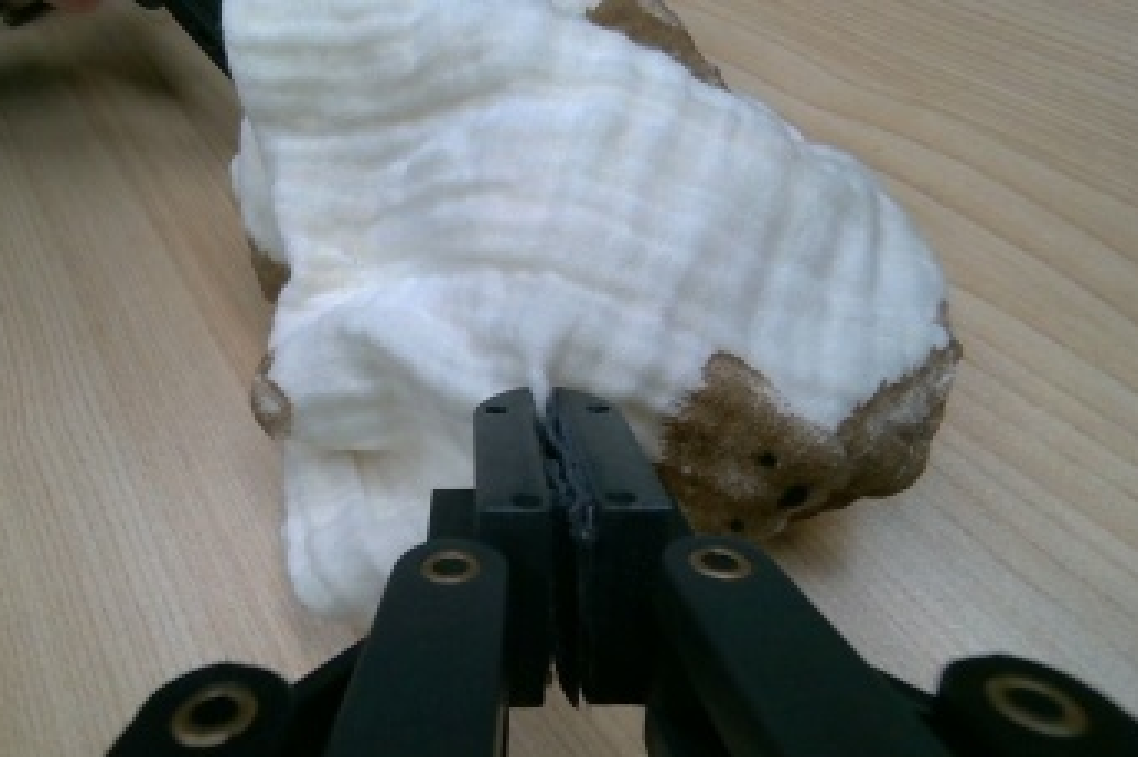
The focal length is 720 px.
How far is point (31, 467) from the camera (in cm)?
16.5
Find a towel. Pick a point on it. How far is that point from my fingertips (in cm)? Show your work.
Where the fingertips would meet: pixel (534, 451), depth ≈ 11.2 cm
Towel: pixel (544, 219), depth ≈ 10.8 cm
Ahead = object depth - fingertip depth = 10.8 - 11.2 = -0.4 cm
Right of the fingertips ≈ 0.1 cm
Down from the fingertips ≈ -3.5 cm
Distance = sqrt(ahead^2 + right^2 + down^2) = sqrt((-0.4)^2 + 0.1^2 + (-3.5)^2) = 3.5 cm
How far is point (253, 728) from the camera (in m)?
0.054
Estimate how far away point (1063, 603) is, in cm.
11.3
